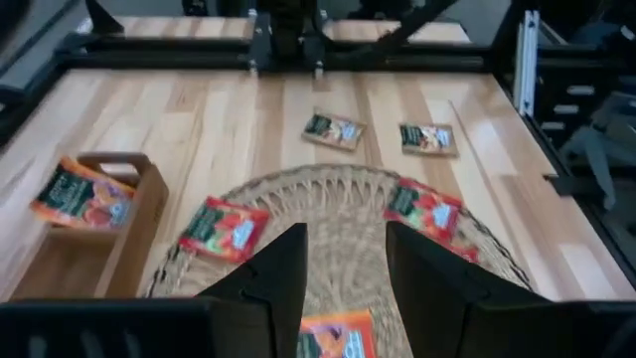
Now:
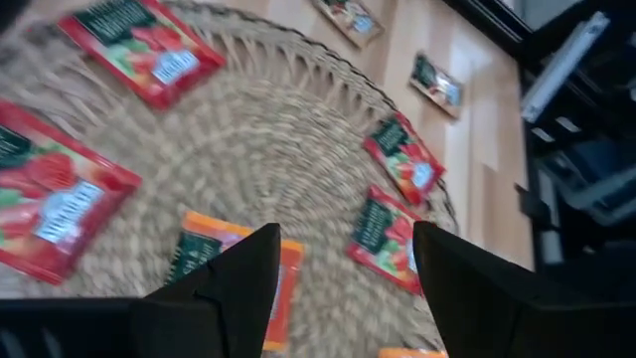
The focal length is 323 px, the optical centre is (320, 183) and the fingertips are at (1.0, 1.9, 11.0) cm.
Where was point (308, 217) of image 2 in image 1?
[366, 288]
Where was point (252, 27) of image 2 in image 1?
[277, 181]
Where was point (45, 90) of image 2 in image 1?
[184, 284]
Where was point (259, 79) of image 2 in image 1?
[294, 211]
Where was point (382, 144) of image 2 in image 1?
[398, 209]
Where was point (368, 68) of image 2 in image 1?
[365, 159]
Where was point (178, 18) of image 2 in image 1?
[233, 203]
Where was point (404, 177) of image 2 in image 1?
[428, 224]
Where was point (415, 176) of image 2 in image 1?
[436, 219]
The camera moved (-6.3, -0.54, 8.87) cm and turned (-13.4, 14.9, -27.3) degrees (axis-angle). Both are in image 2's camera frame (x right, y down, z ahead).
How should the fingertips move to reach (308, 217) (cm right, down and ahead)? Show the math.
In image 1: (366, 288)
Lens distortion: small
With the camera's turn undone = (366, 288) rotated by (13.4, -14.9, 27.3) degrees = (250, 202)
Parallax in x = 250 - 308 = -58 px
Pixels from centre = 250 - 320 = -70 px
Depth = (focal length * move right - pixels from centre * move ahead) / parallax = (323 * (-6.3) - (-70) * 8.87) / (-58) = (-2034.9 - (-620.9)) / (-58) = -1414 / (-58) = 24.4 cm
Right of the camera = (x - centre x) * depth / focal length = (308 - 320) * 24.4 / 323 = -0.9 cm
Down from the camera = (y - centre y) * depth / focal length = (217 - 183) * 24.4 / 323 = 2.6 cm
Offset = (right, down, depth) - fingertips = (-0.9, 2.6, 24.4) - (1.0, 1.9, 11.0) = (-1.9, 0.7, 13.4) cm
Between the fingers? no
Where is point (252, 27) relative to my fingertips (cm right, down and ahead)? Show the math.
In image 1: (277, 181)
Lens distortion: small
With the camera's turn undone = (277, 181) rotated by (13.4, -14.9, 27.3) degrees = (212, 60)
Parallax in x = 212 - 252 = -40 px
Pixels from centre = 212 - 320 = -108 px
Depth = (focal length * move right - pixels from centre * move ahead) / parallax = (323 * (-6.3) - (-108) * 8.87) / (-40) = (-2034.9 - (-957.96)) / (-40) = -1076.94 / (-40) = 26.9 cm
Right of the camera = (x - centre x) * depth / focal length = (252 - 320) * 26.9 / 323 = -5.7 cm
Down from the camera = (y - centre y) * depth / focal length = (27 - 183) * 26.9 / 323 = -13.0 cm
Offset = (right, down, depth) - fingertips = (-5.7, -13.0, 26.9) - (1.0, 1.9, 11.0) = (-6.7, -14.9, 15.9) cm
Between the fingers? no
